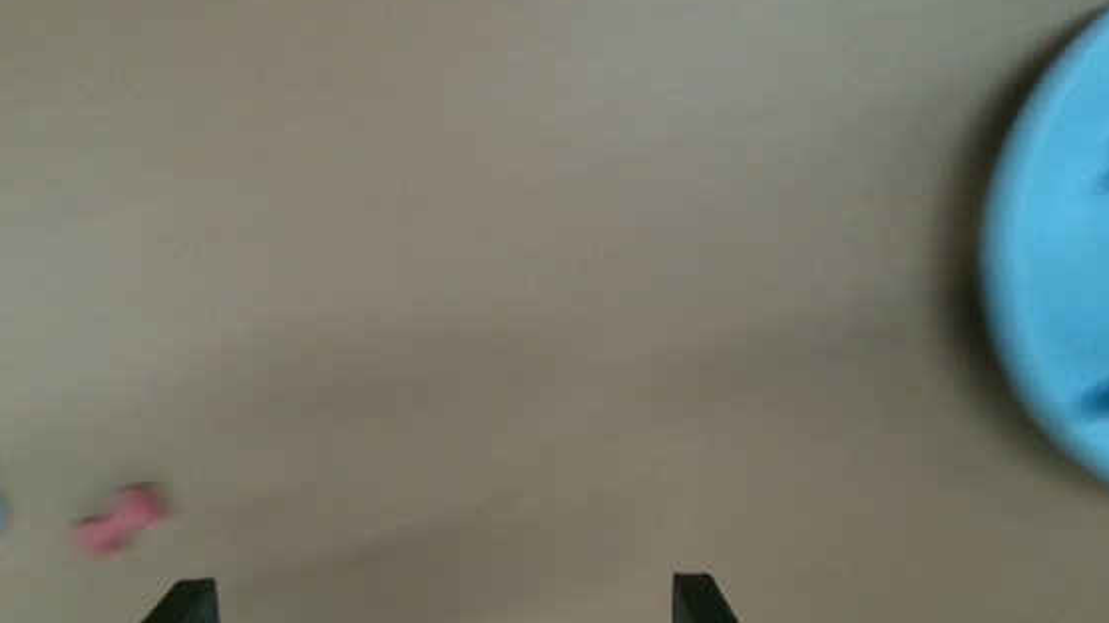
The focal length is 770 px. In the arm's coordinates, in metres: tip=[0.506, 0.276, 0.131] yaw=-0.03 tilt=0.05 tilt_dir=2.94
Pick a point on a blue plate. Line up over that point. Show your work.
Blue plate: pixel (1056, 217)
Going straight down, the gripper lands at: (483, 425)
Offset right in the picture ≈ 0.211 m
Offset up in the picture ≈ 0.076 m
Picture right, in the arm's axes = (cos(yaw), sin(yaw)) = (cos(-0.03), sin(-0.03)) = (1.000, -0.030)
Picture up, in the arm's axes = (-sin(yaw), cos(yaw)) = (0.030, 1.000)
Move = offset right × picture right + offset up × picture up = 0.211 × (1.000, -0.030) + 0.076 × (0.030, 1.000) = (0.213, 0.070) m
Target = tip + move = (0.506, 0.276) + (0.213, 0.070) = (0.719, 0.346) m
Length of the move = √(0.213² + 0.070²) = 0.224 m
Lined up before the move (within 0.02 m)? 0.224 ≥ 0.02, so no
